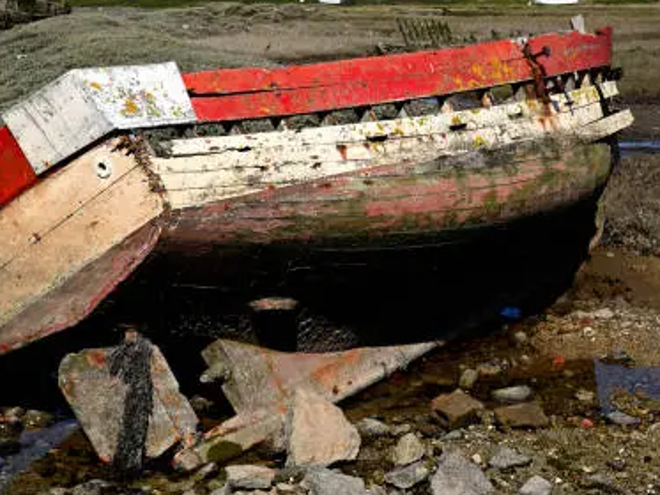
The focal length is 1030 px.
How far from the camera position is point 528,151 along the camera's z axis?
7.59 meters

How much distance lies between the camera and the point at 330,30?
37.5 metres

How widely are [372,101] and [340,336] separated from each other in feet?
5.45

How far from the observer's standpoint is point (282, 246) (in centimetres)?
647

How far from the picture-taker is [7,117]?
617 centimetres

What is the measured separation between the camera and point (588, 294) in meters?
9.12

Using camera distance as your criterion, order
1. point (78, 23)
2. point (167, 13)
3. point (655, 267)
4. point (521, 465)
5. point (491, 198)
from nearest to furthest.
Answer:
1. point (521, 465)
2. point (491, 198)
3. point (655, 267)
4. point (78, 23)
5. point (167, 13)

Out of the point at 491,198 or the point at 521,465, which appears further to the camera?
the point at 491,198

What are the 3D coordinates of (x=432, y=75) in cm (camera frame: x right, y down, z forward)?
(73, -122, 727)

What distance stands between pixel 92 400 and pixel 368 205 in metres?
2.10

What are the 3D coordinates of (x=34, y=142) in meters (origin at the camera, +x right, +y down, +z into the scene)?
(-1.75, -0.63, 6.15)

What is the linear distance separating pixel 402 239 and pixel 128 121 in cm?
198

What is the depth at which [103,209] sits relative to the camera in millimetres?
6142

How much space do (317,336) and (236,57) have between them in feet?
45.3

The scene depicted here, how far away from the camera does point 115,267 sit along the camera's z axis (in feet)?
20.1

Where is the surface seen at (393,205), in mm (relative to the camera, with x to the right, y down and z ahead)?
(417, -272, 6703)

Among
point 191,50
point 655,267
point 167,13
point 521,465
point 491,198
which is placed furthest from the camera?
point 167,13

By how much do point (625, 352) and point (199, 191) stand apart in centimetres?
360

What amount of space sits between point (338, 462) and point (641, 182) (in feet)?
25.6

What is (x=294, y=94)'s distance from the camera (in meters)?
6.60

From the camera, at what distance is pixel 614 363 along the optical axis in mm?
7650

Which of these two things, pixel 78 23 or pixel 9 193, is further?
pixel 78 23

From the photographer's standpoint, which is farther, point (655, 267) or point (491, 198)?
point (655, 267)
